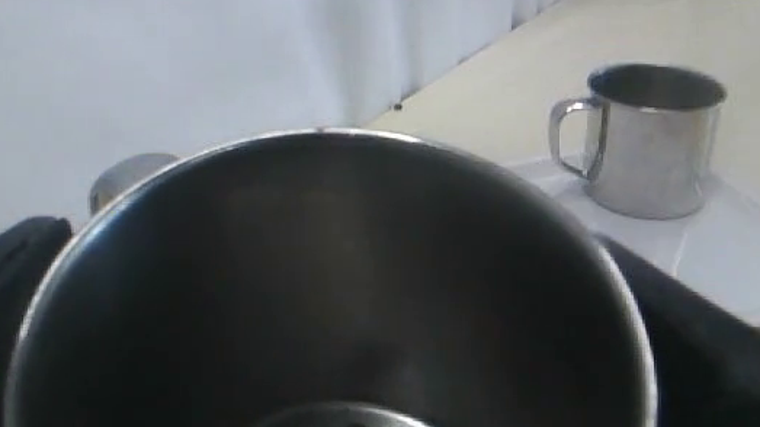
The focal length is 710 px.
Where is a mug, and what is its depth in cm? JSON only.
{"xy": [653, 122], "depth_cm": 44.9}
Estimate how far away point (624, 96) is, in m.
0.512
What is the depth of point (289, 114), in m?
0.552
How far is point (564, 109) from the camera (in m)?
0.478
